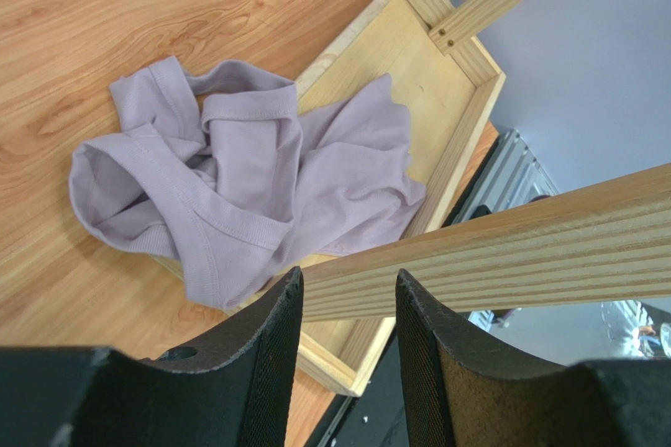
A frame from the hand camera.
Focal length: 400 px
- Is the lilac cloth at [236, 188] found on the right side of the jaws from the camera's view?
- no
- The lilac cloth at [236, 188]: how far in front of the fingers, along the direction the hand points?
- 165 millimeters
